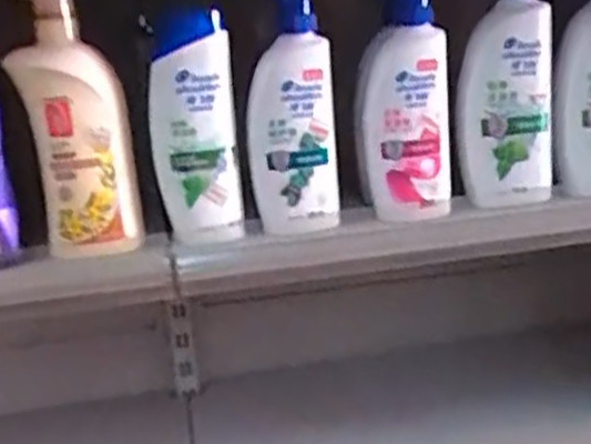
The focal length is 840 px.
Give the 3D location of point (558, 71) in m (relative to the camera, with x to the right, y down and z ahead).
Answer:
(0.266, -0.153, 0.835)

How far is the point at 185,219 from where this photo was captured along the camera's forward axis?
0.78m

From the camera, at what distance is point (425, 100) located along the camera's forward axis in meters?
0.79

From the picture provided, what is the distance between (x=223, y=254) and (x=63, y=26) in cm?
24.8

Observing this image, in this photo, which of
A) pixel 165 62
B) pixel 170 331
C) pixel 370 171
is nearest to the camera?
pixel 165 62

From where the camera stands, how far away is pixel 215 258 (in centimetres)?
81.0

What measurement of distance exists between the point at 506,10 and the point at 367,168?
20.8cm

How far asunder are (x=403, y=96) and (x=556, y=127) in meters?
0.18

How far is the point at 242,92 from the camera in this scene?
0.76 metres

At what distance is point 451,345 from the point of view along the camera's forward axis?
49.14 inches

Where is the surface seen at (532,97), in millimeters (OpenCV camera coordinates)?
(235, -124, 816)

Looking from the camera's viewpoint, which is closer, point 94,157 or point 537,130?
point 94,157

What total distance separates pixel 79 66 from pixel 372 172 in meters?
0.28

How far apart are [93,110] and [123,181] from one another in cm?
6.9

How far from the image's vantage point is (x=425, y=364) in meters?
1.25

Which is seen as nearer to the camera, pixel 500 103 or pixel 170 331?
pixel 500 103

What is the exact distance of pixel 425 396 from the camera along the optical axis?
1.22 m

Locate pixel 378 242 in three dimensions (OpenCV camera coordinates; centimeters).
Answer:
(8.1, 2.0, 81.6)

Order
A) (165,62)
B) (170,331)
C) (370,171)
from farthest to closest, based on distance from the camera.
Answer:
(170,331) > (370,171) > (165,62)

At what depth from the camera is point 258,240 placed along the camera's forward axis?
80.5 cm

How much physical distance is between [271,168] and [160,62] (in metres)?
0.14

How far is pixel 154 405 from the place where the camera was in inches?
43.68

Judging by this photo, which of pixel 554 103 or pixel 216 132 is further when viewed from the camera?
pixel 554 103
